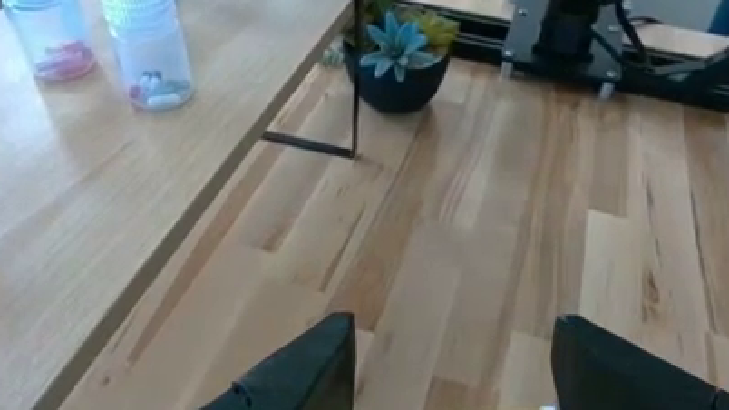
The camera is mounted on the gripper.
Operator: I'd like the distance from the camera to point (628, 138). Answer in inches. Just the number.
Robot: 22.2
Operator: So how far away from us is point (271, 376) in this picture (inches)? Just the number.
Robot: 3.0
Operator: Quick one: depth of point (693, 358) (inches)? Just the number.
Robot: 14.9
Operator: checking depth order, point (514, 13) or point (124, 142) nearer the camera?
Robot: point (124, 142)
